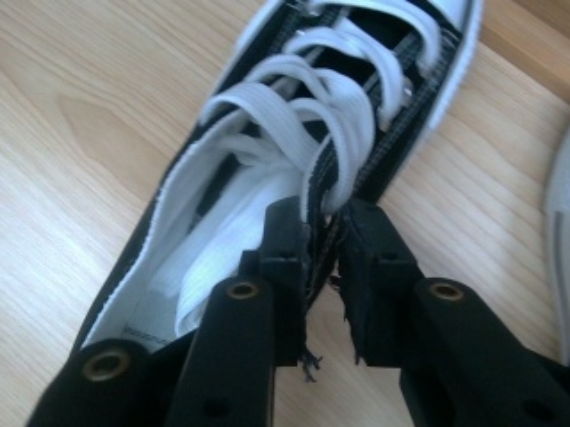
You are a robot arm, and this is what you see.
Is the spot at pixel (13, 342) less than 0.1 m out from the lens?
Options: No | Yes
No
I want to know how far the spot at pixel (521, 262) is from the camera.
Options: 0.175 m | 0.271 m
0.175 m
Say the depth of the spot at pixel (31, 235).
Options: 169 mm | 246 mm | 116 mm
169 mm
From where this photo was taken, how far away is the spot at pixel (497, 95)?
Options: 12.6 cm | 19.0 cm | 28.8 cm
19.0 cm
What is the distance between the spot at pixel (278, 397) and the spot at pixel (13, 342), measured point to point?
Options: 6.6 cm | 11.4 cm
11.4 cm
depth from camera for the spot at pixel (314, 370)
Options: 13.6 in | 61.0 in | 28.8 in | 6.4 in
6.4 in
